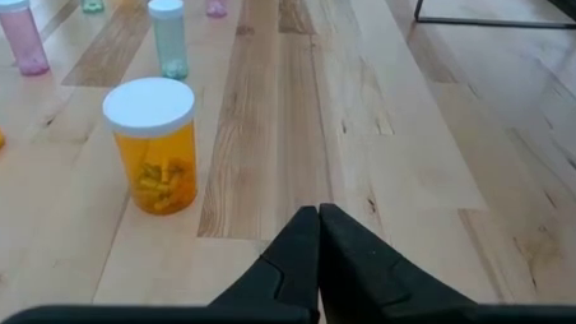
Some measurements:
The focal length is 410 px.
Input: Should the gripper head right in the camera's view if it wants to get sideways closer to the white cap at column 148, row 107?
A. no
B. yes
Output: A
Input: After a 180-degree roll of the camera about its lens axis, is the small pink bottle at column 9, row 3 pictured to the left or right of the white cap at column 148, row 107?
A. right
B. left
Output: A
